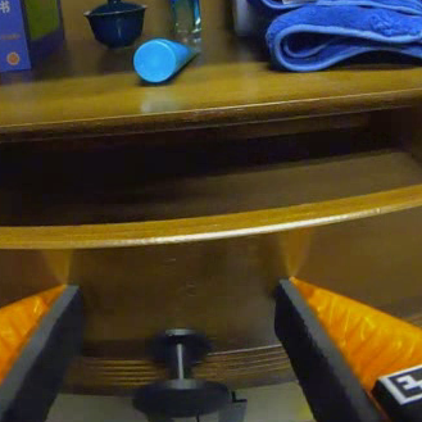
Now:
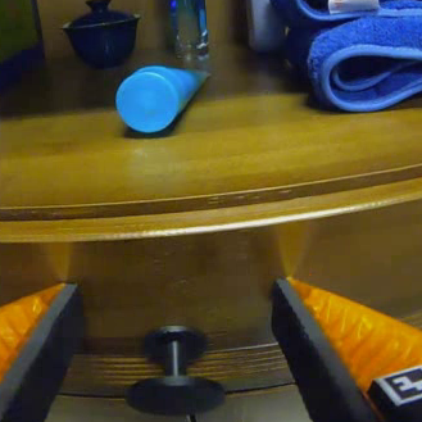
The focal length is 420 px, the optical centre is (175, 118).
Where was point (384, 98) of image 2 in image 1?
[320, 62]
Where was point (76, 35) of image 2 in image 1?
[95, 20]
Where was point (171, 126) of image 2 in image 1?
[170, 78]
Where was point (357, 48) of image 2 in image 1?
[297, 26]
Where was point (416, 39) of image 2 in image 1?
[341, 20]
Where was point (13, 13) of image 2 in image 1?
[43, 2]
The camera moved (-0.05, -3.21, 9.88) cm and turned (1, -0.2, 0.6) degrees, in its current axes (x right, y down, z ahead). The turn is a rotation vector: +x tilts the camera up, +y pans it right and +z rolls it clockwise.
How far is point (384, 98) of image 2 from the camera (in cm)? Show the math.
In image 1: (320, 62)
Lens distortion: too large to triangulate
Depth by eye ≈ 20.0 cm
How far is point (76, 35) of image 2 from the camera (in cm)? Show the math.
In image 1: (95, 20)
Lens distortion: too large to triangulate
Depth by eye ≈ 35.5 cm
